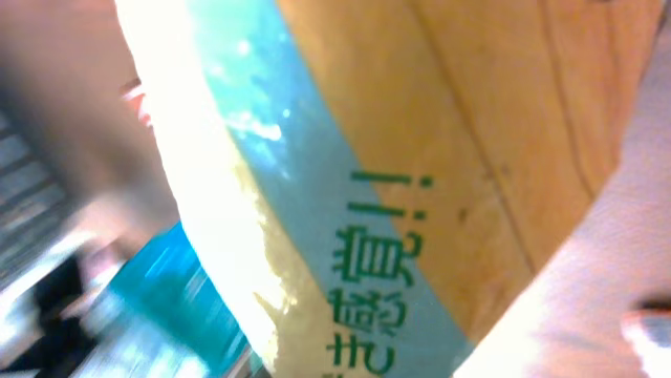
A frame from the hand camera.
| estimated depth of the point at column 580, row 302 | 0.198 metres |
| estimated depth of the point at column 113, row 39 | 0.242 metres |
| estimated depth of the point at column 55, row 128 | 0.393 metres |
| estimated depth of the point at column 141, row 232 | 0.512 metres |
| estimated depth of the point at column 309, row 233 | 0.063 metres |
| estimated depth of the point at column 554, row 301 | 0.207 metres |
